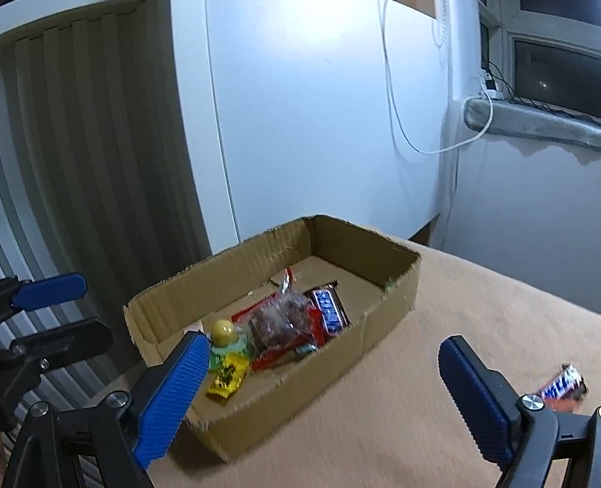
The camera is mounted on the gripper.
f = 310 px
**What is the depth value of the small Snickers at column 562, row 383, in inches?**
Seen from the camera, the small Snickers at column 562, row 383 lies at a depth of 6.6 inches.

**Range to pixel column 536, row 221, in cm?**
The distance from the camera to pixel column 536, row 221 is 59.0 centimetres.

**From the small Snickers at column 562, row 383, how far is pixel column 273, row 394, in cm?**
A straight line from the small Snickers at column 562, row 383 to pixel column 273, row 394 would be 24.1 centimetres long.

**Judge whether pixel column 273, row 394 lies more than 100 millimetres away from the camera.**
Yes

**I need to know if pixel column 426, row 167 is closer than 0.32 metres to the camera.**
No

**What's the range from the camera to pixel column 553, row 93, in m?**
Pixel column 553, row 93 sits 0.901 metres from the camera.

